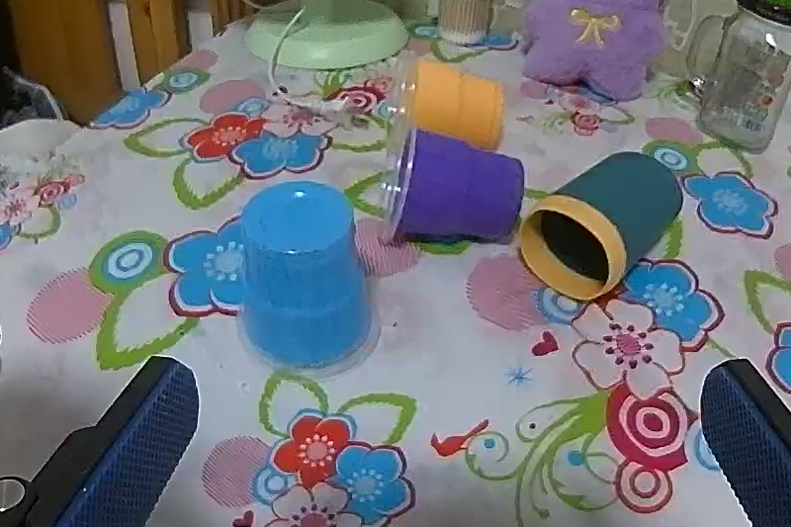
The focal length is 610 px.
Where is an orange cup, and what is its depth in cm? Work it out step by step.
Position in the image: (459, 105)
Edges: (411, 88), (504, 118)
Span in pixels = √((504 - 411)² + (118 - 88)²) = 98 px
True span ≈ 7.3 cm
Distance from the camera = focal length × true span / span in pixels = 610 × 7.3 / 98 = 45.4 cm
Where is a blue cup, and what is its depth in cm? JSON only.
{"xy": [301, 276], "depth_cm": 26.1}
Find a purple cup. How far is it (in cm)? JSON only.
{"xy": [459, 187], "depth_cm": 35.1}
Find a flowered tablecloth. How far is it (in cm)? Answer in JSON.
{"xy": [553, 503], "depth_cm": 24.6}
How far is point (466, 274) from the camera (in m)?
0.364
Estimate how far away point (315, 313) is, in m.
0.274
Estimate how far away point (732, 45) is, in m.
0.487
